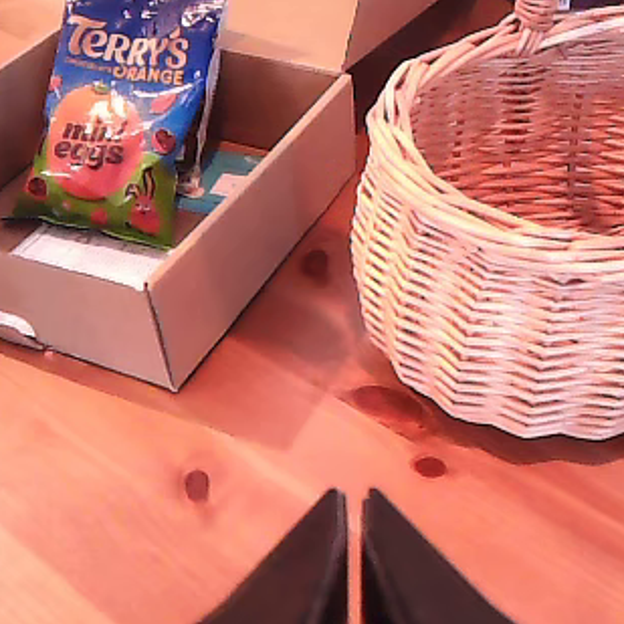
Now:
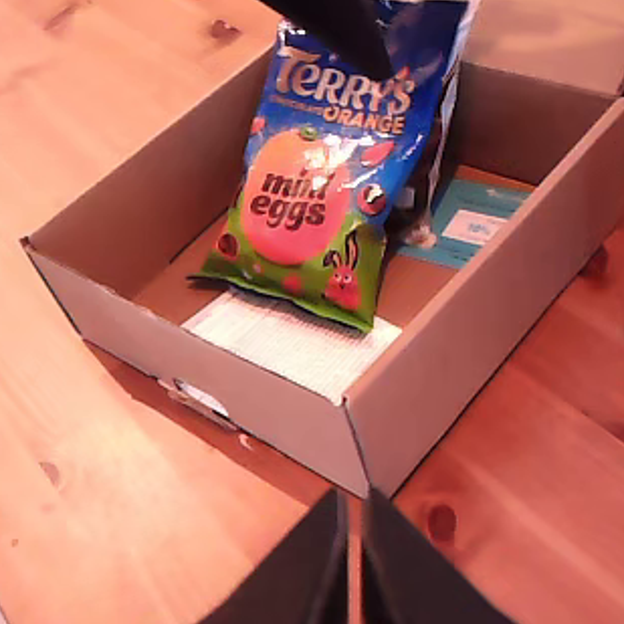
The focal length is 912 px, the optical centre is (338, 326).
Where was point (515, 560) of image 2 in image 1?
[261, 505]
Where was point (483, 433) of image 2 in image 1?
[229, 407]
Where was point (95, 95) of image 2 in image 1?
out of view
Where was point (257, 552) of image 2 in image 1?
[24, 531]
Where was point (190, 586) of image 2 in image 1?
out of view
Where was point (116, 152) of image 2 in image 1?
out of view
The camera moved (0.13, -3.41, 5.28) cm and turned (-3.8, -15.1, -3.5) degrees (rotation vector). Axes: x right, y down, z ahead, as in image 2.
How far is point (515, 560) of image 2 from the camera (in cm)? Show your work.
Same point in image 1: (261, 505)
Lens distortion: small
Corrected for the turn = (261, 505) rotated by (3.8, 15.1, 3.5) degrees = (494, 447)
Parallax in y = 447 - 560 = -113 px
Pixels from centre = 447 - 326 = 121 px
Depth = (focal length · move down - pixels from centre · move ahead) / parallax = (912 · (-3.41) - 121 · 5.28) / (-113) = (-3109.92 - 638.88) / (-113) = -3748.8 / (-113) = 33.2 cm
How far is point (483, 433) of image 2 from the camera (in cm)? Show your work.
Same point in image 1: (229, 407)
Lens distortion: small
Corrected for the turn = (229, 407) rotated by (3.8, 15.1, 3.5) degrees = (468, 347)
Parallax in y = 347 - 433 = -86 px
Pixels from centre = 347 - 326 = 21 px
Depth = (focal length · move down - pixels from centre · move ahead) / parallax = (912 · (-3.41) - 21 · 5.28) / (-86) = (-3109.92 - 110.88) / (-86) = -3220.8 / (-86) = 37.5 cm
